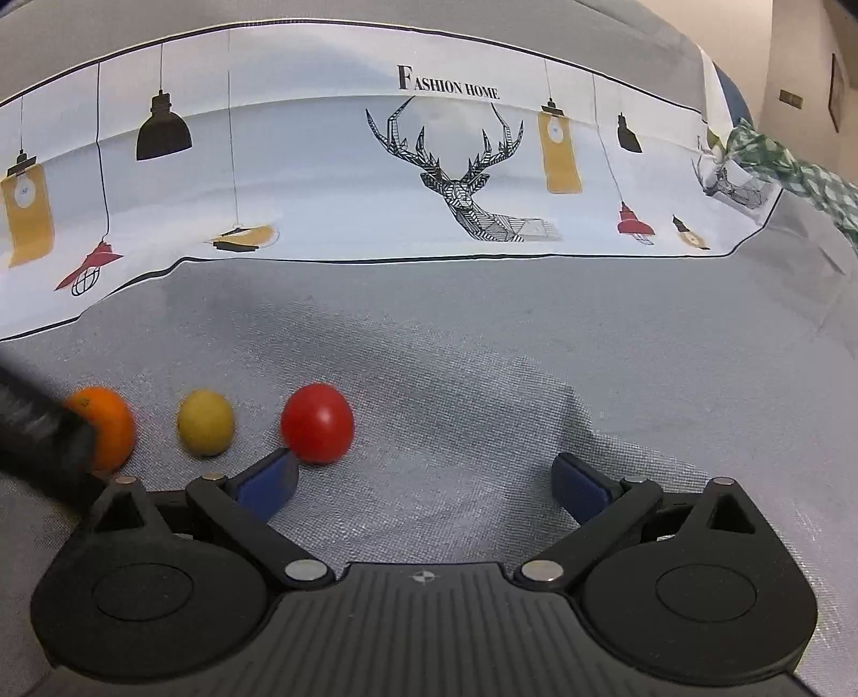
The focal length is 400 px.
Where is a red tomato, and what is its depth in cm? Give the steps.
Position in the image: (317, 422)
Opposite edges: (317, 383), (317, 463)
Size in pixels = 463 - 383 = 80 px
Real size ≈ 2.9 cm
Distance = focal length * real size / size in pixels = 400 * 2.9 / 80 = 14.5 cm
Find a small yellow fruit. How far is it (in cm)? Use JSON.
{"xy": [207, 427], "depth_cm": 13.5}
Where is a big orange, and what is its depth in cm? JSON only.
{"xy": [102, 407], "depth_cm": 12.0}
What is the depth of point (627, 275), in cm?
33.3
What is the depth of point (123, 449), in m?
0.124
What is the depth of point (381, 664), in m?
0.038
